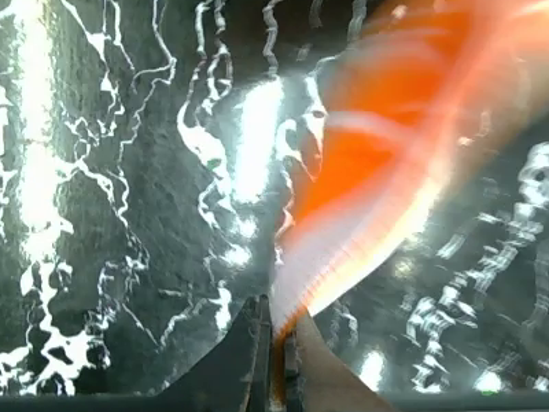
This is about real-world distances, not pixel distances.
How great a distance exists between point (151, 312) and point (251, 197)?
96 mm

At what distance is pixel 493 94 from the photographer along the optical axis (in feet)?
1.012

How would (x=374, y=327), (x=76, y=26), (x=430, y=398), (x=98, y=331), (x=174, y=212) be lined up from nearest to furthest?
(x=430, y=398) < (x=76, y=26) < (x=174, y=212) < (x=98, y=331) < (x=374, y=327)

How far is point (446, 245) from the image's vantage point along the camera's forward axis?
13.71 inches

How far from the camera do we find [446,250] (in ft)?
1.148

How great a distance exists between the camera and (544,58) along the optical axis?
0.306m

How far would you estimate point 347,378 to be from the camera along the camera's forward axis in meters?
0.084

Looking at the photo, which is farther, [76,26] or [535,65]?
[535,65]

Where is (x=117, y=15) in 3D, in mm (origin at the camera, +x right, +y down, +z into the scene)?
(-73, -88, 255)

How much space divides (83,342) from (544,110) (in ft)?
1.028

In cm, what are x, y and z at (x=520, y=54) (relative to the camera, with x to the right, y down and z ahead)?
(13.9, -8.5, 30.2)

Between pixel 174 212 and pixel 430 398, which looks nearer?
pixel 430 398

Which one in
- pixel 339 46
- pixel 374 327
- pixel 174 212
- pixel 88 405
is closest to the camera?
pixel 88 405

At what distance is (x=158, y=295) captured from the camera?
0.322 metres

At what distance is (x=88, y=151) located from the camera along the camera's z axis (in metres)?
0.278

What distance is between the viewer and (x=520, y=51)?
0.302m

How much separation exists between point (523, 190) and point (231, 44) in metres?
0.208

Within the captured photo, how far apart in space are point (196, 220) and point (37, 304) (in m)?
0.105

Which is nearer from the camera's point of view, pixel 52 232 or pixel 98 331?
pixel 52 232

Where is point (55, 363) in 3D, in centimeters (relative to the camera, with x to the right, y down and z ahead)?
(-13.5, 9.7, 32.8)

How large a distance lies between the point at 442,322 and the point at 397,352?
39 millimetres

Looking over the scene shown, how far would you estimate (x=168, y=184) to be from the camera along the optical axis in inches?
11.59

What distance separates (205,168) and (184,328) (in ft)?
0.354
